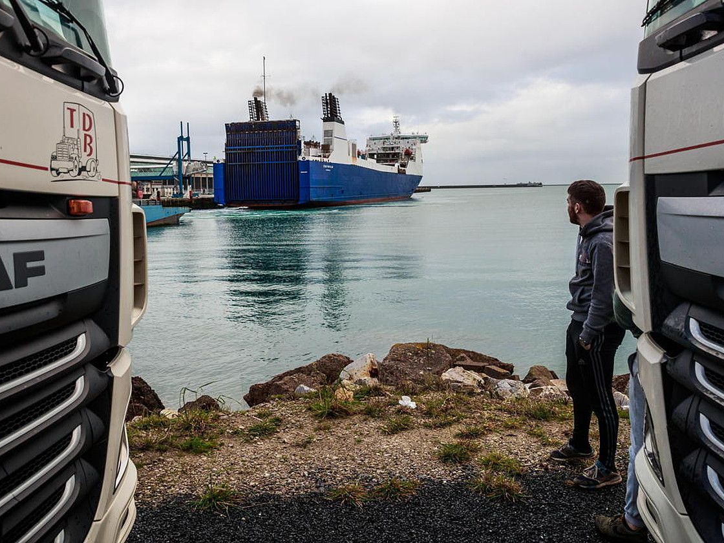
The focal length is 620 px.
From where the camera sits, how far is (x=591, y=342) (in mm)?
4006

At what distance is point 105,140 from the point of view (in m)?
2.56

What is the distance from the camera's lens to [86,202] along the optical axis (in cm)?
237

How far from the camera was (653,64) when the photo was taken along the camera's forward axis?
2458mm

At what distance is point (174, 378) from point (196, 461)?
7.52 meters

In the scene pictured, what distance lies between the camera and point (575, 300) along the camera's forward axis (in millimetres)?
4244

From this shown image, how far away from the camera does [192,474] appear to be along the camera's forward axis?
15.2ft

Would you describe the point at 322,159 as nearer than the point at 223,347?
No

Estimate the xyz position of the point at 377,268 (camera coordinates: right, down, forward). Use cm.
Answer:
(68, -13, 2793)

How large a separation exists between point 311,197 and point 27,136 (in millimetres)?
64053

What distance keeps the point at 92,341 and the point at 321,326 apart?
46.4 feet

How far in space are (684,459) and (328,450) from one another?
3.24 meters

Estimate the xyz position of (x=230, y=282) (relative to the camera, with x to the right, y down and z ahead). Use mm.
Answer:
(-5182, 445, 24428)

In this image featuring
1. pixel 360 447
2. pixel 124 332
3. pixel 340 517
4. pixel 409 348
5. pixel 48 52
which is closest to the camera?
pixel 48 52

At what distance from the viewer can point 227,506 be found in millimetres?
4043

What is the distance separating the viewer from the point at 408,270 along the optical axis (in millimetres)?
27039

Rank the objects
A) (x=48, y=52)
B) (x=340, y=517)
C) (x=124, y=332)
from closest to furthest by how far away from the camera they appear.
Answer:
1. (x=48, y=52)
2. (x=124, y=332)
3. (x=340, y=517)

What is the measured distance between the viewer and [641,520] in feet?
11.3

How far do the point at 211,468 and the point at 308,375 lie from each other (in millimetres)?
4341

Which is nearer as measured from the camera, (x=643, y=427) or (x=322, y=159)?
(x=643, y=427)

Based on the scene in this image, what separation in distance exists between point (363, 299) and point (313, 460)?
615 inches

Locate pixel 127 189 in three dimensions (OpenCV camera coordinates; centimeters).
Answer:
(-103, -36, 271)
